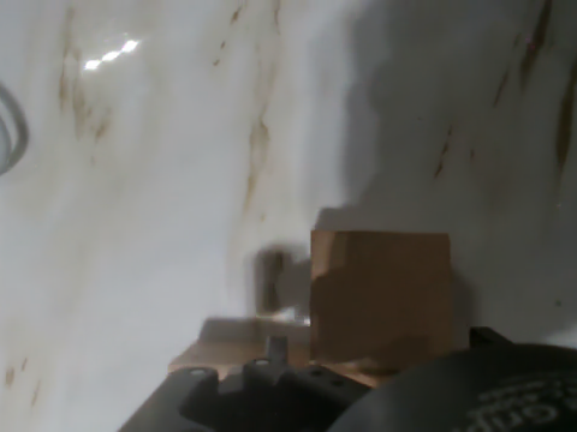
> Could you estimate how far point [298, 61] is from the camera?
29.3 centimetres
> How far do you reckon point [198, 52] is from point [559, 113]?
19.3 centimetres
> Point [212, 157] to point [84, 244], how far?
8.3 centimetres
> Depth of point [135, 99] from the viewer?
29.5 centimetres
